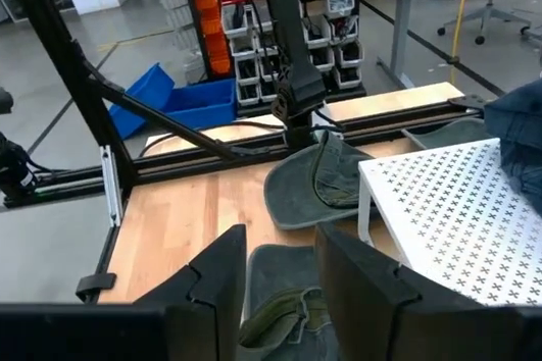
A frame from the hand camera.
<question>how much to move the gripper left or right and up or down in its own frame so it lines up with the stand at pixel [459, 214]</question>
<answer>0.203 meters right / 0.093 meters down.</answer>
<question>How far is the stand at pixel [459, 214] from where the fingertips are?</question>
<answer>Roughly 0.300 meters.</answer>
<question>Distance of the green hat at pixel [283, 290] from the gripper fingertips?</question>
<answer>Roughly 0.345 meters.</answer>
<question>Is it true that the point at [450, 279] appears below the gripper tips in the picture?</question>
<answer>Yes.</answer>
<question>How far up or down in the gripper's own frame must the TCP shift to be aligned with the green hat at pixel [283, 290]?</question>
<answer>0.230 meters down.</answer>
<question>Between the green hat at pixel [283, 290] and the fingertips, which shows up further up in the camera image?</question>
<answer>The fingertips.</answer>
